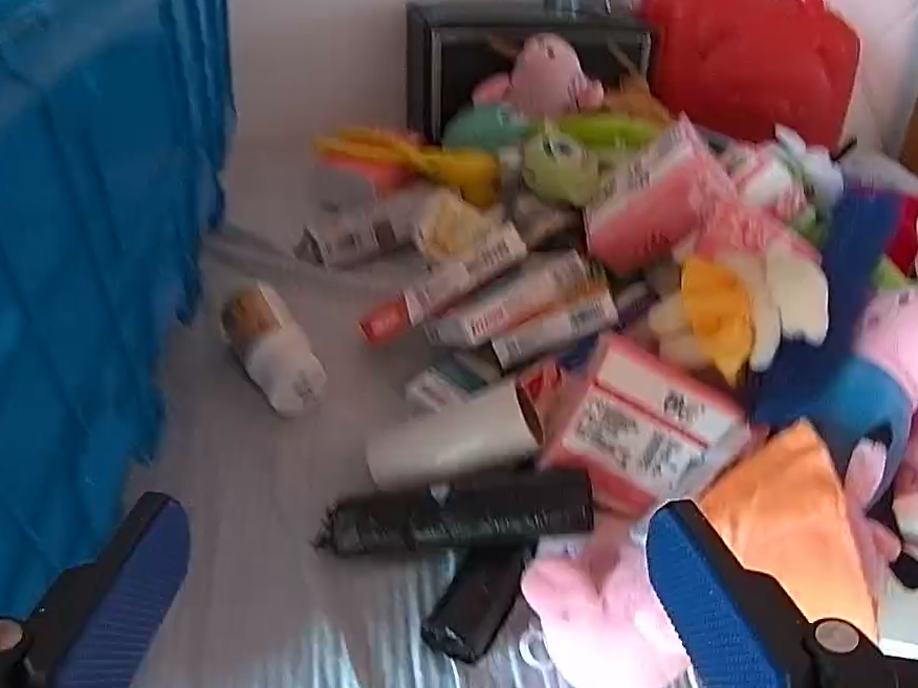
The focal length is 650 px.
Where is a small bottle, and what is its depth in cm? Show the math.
Pixel: (274, 346)
Endpoints: (242, 369), (301, 328)
Span in the image = √((301 - 242)² + (369 - 328)²) = 72 px
Real span ≈ 5.4 cm
Depth = focal length × real span / span in the image = 650 × 5.4 / 72 = 48.8 cm
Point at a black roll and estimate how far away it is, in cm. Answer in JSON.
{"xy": [466, 519], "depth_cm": 35.0}
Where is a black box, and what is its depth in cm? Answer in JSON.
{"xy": [451, 69], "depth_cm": 66.3}
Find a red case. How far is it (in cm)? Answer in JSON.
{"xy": [756, 50], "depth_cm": 65.6}
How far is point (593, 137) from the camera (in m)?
0.561
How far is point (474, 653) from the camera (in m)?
0.315
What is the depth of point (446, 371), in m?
0.465
